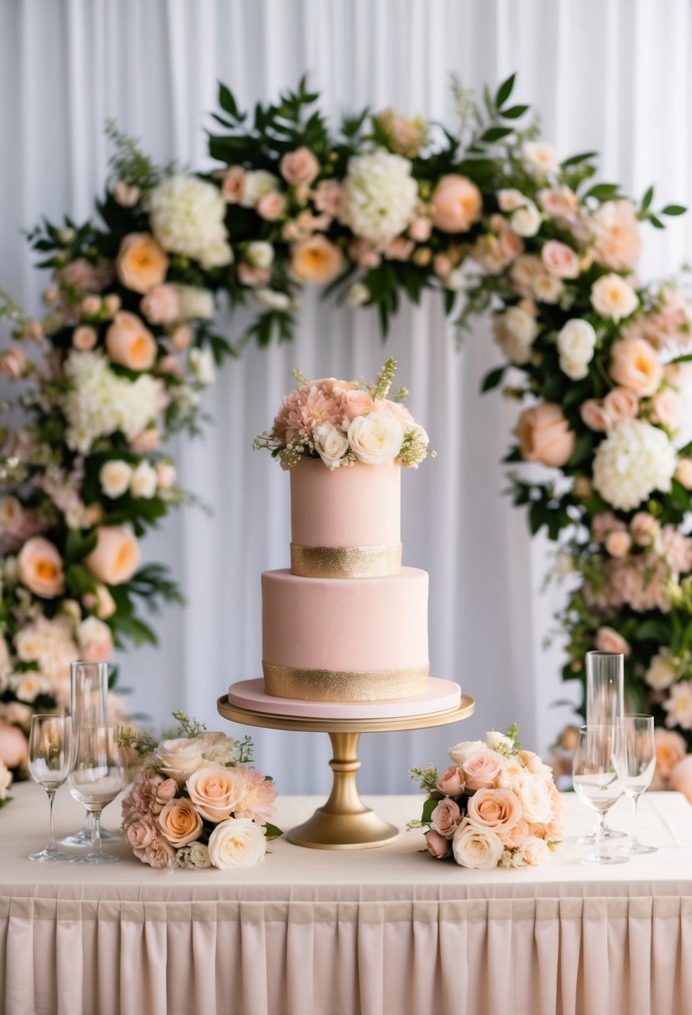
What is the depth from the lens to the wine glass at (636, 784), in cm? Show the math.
Opposite edges: (636, 715), (637, 854)
Physical size parallel to the image plane ≈ 25.7 cm
Size in the image = sqrt((637 - 636)^2 + (854 - 715)^2) = 139 px
Focal length ≈ 1240 px
Distance = focal length * physical size / size in the image = 1240 * 25.7 / 139 = 229.3 cm
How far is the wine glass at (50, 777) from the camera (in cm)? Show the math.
Opposite edges: (49, 714), (50, 861)
Physical size parallel to the image plane ≈ 27.0 cm
Size in the image = sqrt((50 - 49)^2 + (861 - 714)^2) = 147 px
Distance = focal length * physical size / size in the image = 1240 * 27.0 / 147 = 227.8 cm
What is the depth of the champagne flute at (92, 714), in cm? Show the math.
Opposite edges: (97, 662), (90, 844)
Physical size parallel to the image plane ≈ 33.5 cm
Size in the image = sqrt((97 - 90)^2 + (844 - 662)^2) = 182 px
Distance = focal length * physical size / size in the image = 1240 * 33.5 / 182 = 228.2 cm
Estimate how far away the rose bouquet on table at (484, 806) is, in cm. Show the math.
Opposite edges: (407, 826), (561, 826)
Physical size parallel to the image plane ≈ 28.1 cm
Size in the image = 561 - 407 = 154 px
Distance = focal length * physical size / size in the image = 1240 * 28.1 / 154 = 226.3 cm
